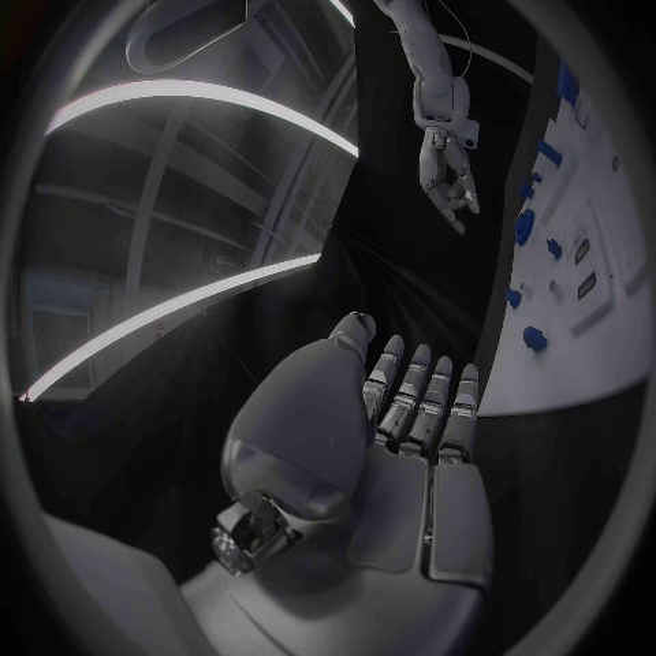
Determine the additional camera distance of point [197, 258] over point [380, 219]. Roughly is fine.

0.6 m

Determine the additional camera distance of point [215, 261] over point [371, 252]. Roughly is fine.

0.7 m

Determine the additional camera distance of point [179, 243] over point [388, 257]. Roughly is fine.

0.3 m

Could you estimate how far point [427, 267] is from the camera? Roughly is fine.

1.1 m

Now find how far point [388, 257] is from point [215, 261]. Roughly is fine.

2.0 m

